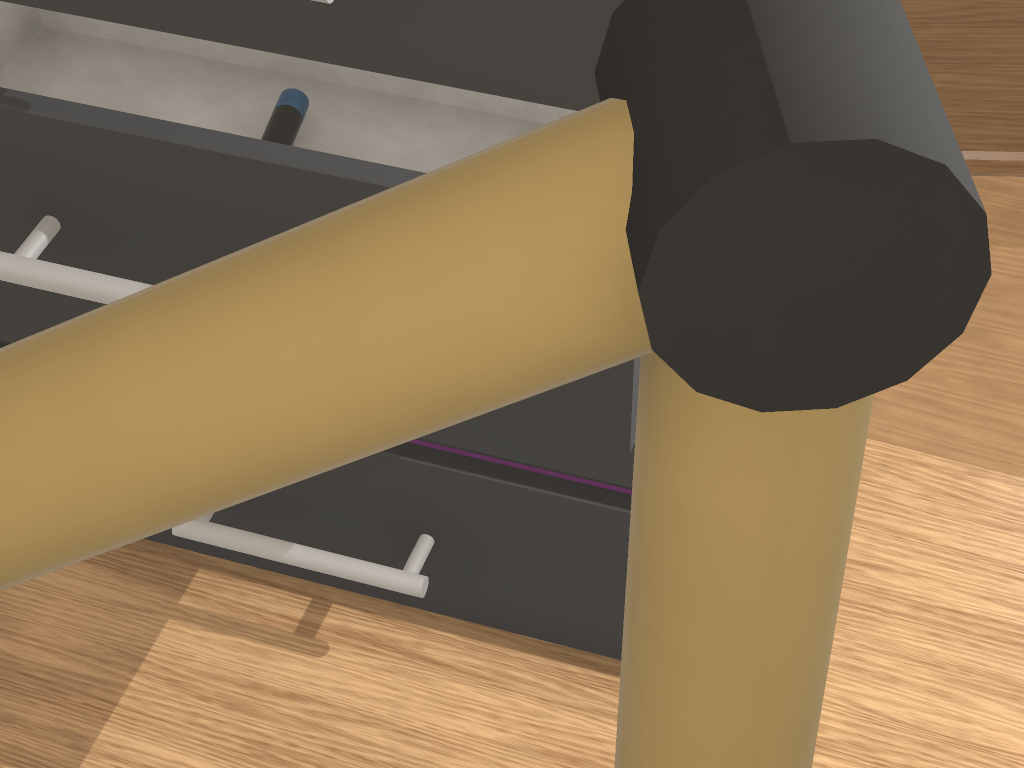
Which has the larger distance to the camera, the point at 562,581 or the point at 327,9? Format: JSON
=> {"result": "point at 562,581"}
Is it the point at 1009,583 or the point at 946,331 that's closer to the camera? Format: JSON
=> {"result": "point at 946,331"}
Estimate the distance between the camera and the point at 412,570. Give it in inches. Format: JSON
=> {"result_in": 40.6}
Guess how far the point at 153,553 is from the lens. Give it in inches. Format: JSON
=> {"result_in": 44.8}
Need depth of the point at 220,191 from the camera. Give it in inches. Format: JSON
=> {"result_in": 31.4}
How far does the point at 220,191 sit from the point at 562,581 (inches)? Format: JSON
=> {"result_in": 12.8}
